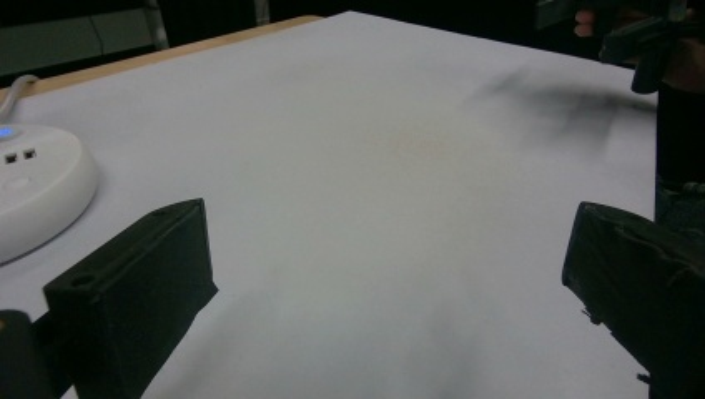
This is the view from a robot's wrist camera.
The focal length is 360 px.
- From the camera, how far is the surface at (298, 80), in m? Reply in plain English.
- Close to 0.401 m.
- Checking: how far is the surface at (197, 27) from the surface at (459, 128), in m? Reply in plain English.
- roughly 2.235 m
- Depth-wise, the surface at (115, 255) or the surface at (325, 143): which comes first? Reply in plain English.
- That would be the surface at (115, 255).
- What depth would a depth sensor at the camera report for the surface at (591, 366), in m? Reply in plain English.
- It's roughly 0.160 m from the lens.
